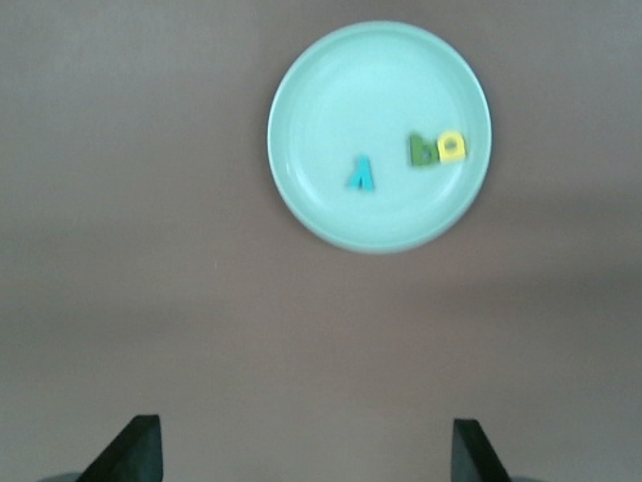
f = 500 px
Q: Can you tell how far point 526,14 is from the camera in millimetres? Digits only.
A: 422
Q: depth from camera for point 622,124
Answer in millimetres. Digits only.
A: 438
Q: Camera-to-point 322,154 range in millimetres? Digits only.
A: 463
Q: Estimate the camera's range to point 24,126. Answer in millimetres. Digits only.
A: 486
Q: What is the distance between the camera and point 215,103 in millimetres? Digits only.
A: 465
Q: How far into the scene is point 271,332, counting from the camera in millimetres? Digits only.
A: 523
Q: Please compute the straight-line distance between point 24,126 and point 215,103. Answer in millimetres. Digits only.
A: 188
Q: In three-dimensional space, how far apart are point 271,332 and point 322,154 in millimetres? Digits only.
A: 194
